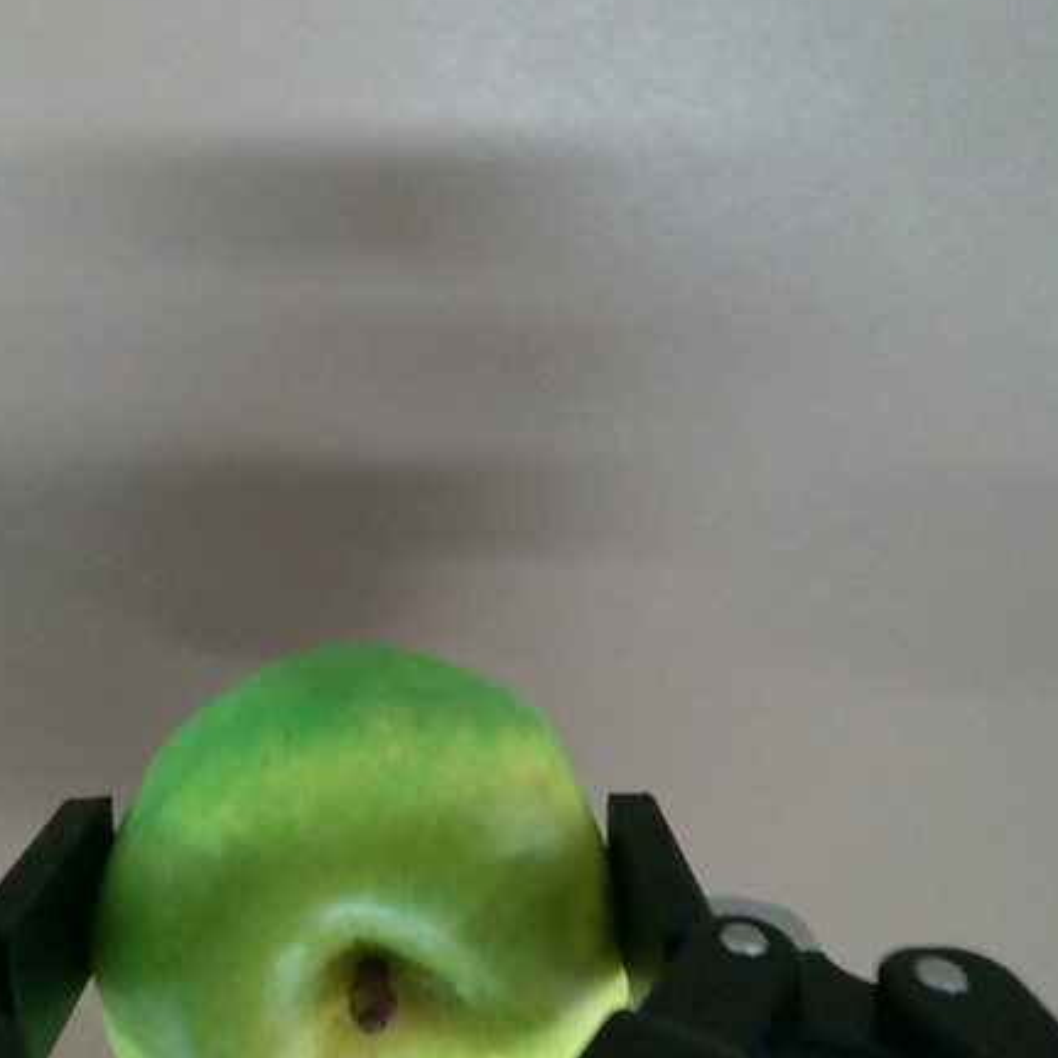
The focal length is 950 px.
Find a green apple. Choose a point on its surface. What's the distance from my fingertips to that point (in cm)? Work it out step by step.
Where the fingertips would meet: pixel (360, 821), depth: about 16.4 cm
Green apple: pixel (359, 865), depth: about 12.5 cm
Ahead = object depth - fingertip depth = 12.5 - 16.4 = -3.9 cm
Right of the fingertips: about 0.2 cm
Down from the fingertips: about -0.8 cm
Distance = sqrt(ahead^2 + right^2 + down^2) = sqrt((-3.9)^2 + 0.2^2 + (-0.8)^2) = 4.0 cm
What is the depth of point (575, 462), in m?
0.31
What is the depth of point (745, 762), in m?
0.34
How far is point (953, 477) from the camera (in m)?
0.30
